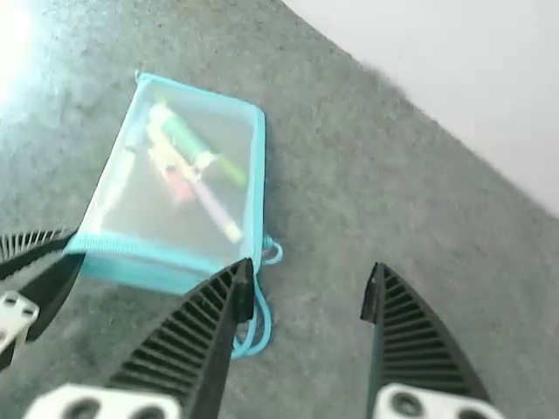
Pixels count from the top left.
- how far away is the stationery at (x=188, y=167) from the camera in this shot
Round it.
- About 34 centimetres.
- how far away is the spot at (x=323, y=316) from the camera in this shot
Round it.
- About 34 centimetres.
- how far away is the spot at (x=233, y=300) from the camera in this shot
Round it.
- About 12 centimetres.
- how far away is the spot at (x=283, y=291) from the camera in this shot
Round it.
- About 35 centimetres.
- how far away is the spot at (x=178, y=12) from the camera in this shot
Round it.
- About 43 centimetres.
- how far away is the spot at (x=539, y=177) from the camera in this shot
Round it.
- About 43 centimetres.
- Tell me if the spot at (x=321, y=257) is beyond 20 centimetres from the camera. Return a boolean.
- True
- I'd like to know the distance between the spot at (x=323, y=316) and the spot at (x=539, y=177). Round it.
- About 29 centimetres.
